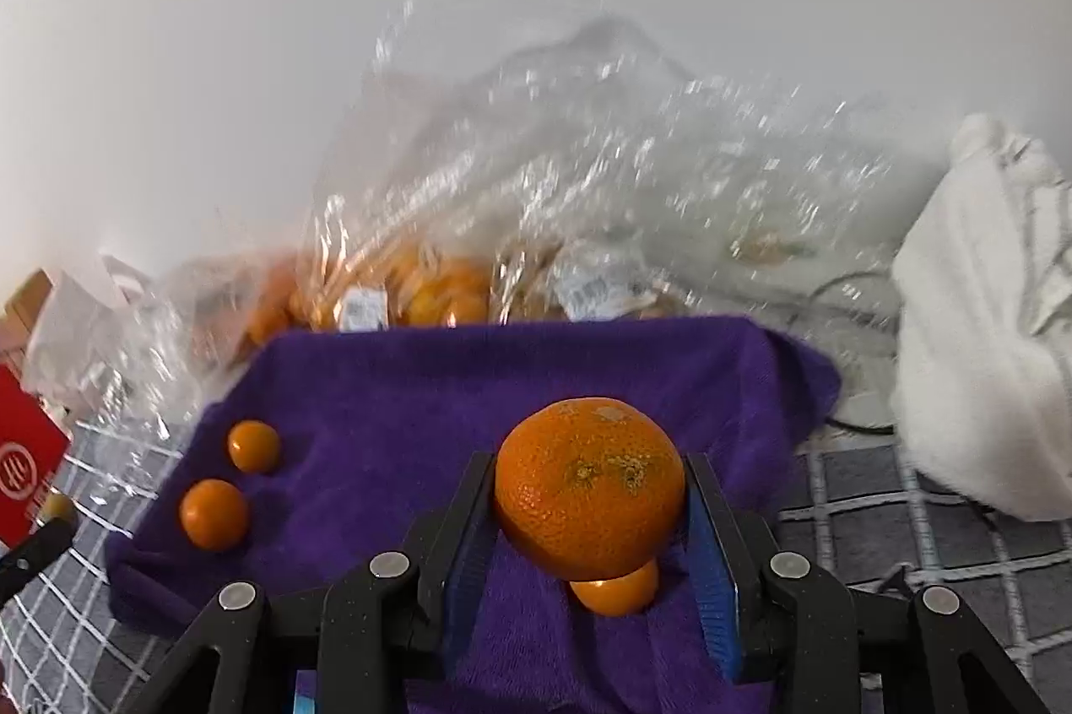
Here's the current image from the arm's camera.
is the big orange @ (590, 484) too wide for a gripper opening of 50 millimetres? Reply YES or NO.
NO
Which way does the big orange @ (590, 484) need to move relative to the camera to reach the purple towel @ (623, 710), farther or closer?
farther
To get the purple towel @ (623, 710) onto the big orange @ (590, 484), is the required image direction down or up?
up
